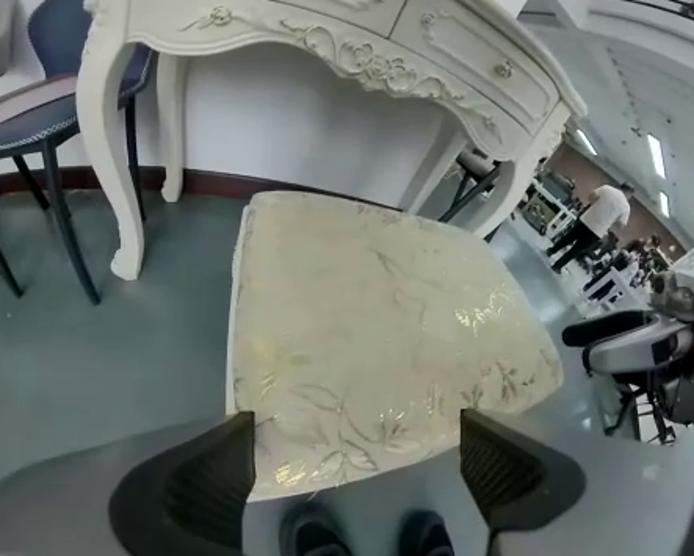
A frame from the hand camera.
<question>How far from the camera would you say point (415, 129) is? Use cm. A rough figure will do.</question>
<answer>79cm</answer>
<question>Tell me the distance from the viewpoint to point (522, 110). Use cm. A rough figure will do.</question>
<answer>36cm</answer>
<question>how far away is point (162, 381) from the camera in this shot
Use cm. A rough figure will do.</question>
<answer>40cm</answer>
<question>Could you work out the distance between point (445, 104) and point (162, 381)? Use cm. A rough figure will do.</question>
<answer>78cm</answer>
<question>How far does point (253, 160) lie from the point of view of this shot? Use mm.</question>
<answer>776mm</answer>
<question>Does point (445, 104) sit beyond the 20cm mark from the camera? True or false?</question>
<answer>True</answer>
